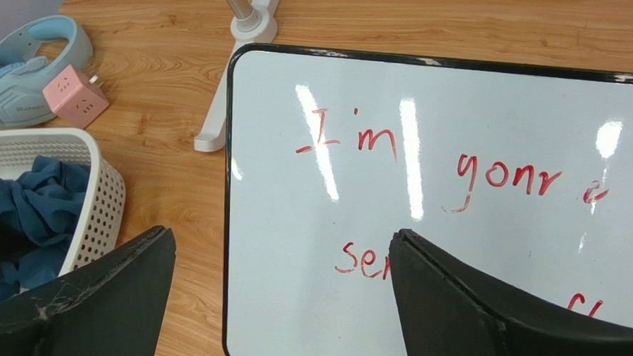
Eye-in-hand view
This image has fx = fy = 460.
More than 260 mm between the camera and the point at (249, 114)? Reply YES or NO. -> YES
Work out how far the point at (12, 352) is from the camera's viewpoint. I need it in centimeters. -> Close to 6.0 cm.
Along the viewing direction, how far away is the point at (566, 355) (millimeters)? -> Maybe 57 mm.
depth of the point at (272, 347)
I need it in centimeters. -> Close to 40.5 cm.
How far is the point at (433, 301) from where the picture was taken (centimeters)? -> Somewhere near 10.7 cm.
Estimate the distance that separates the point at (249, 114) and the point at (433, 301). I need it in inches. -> Approximately 10.9 in.
